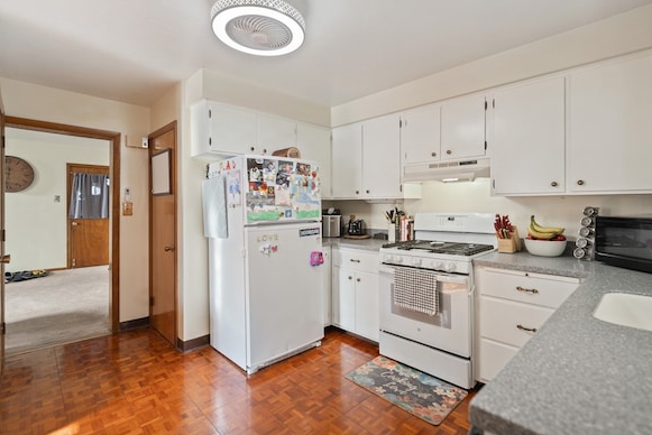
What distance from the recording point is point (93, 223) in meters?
6.85

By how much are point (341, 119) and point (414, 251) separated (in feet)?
5.85

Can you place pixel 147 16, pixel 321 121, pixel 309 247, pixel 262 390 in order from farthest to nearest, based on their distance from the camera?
pixel 321 121
pixel 309 247
pixel 262 390
pixel 147 16

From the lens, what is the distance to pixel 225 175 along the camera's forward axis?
8.78 feet

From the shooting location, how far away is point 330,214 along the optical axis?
3.65 metres

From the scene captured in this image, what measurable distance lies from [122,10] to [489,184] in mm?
2764

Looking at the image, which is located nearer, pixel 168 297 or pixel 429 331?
pixel 429 331

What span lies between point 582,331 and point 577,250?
5.26ft

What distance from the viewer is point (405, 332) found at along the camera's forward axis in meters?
2.56

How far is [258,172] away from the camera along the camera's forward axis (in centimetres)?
253

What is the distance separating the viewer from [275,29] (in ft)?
5.87

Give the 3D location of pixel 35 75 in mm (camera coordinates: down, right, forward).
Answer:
(-1185, -2414, 2737)

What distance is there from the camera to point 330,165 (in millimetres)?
3690

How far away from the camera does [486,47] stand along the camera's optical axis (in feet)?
7.45

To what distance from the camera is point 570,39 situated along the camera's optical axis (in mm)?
2049

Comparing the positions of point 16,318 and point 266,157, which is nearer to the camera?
point 266,157

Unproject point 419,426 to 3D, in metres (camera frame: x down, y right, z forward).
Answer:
(1.20, 0.54, 1.89)

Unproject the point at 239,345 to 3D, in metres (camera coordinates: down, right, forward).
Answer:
(1.01, -0.68, 2.60)

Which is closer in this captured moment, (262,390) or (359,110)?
(262,390)

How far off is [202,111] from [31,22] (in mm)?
1111

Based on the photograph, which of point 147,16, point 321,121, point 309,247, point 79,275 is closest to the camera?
point 147,16

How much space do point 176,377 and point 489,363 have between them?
2263mm

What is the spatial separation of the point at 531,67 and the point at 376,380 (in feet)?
8.12
